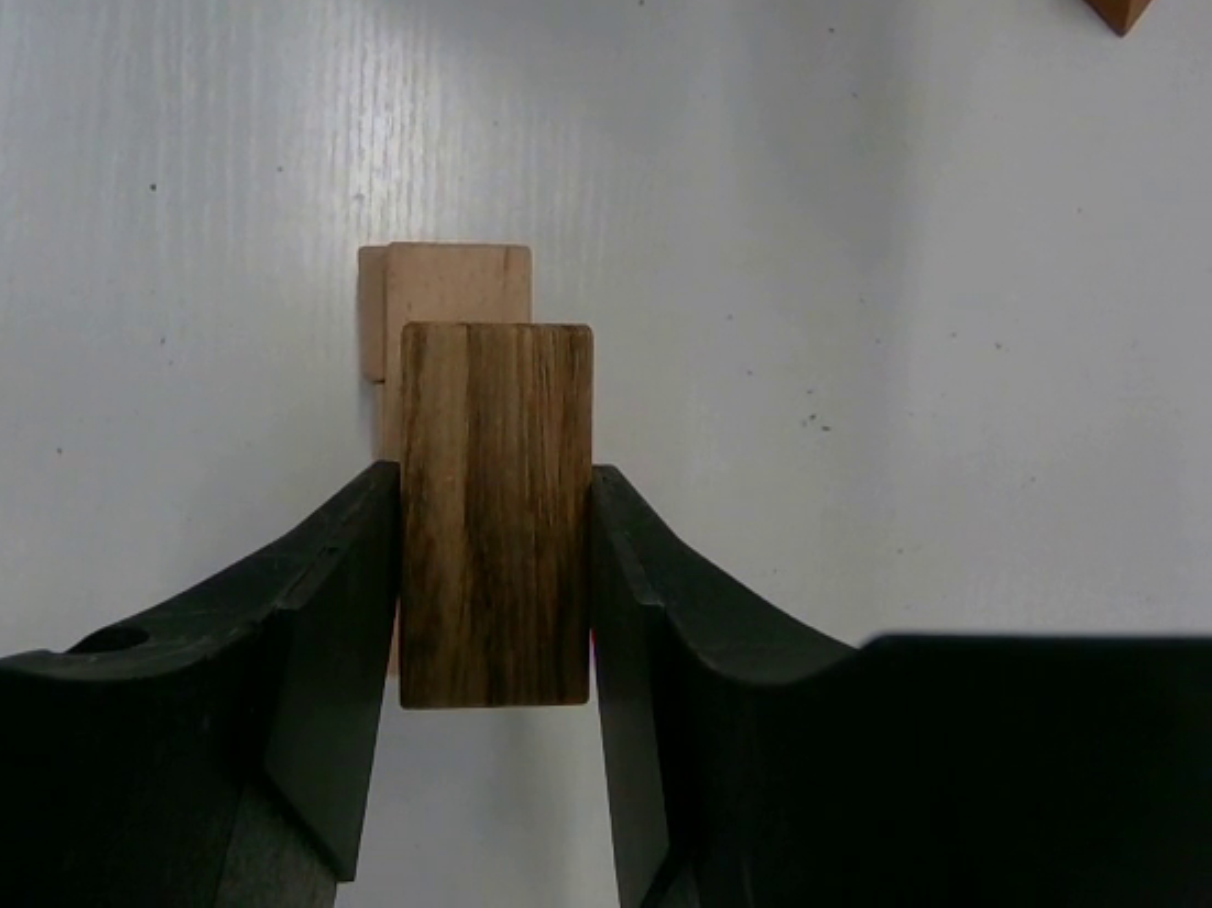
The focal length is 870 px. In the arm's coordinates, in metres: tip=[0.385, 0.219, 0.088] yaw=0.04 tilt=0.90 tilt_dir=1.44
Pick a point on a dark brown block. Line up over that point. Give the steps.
Dark brown block: pixel (496, 396)
Where the gripper would land: (493, 484)
Error right in the picture ≈ -0.003 m
Error up in the picture ≈ 0.015 m
Picture right, in the arm's axes = (cos(yaw), sin(yaw)) = (cos(0.04), sin(0.04)) = (0.999, 0.040)
Picture up, in the arm's axes = (-sin(yaw), cos(yaw)) = (-0.040, 0.999)
Move = error right × picture right + error up × picture up = -0.003 × (0.999, 0.040) + 0.015 × (-0.040, 0.999) = (-0.004, 0.015) m
Goal = tip + move = (0.385, 0.219) + (-0.004, 0.015) = (0.381, 0.234) m
Distance to move = √((-0.004)² + 0.015²) = 0.016 m
Already lined up (within 0.02 m)? 0.016 < 0.02, so yes
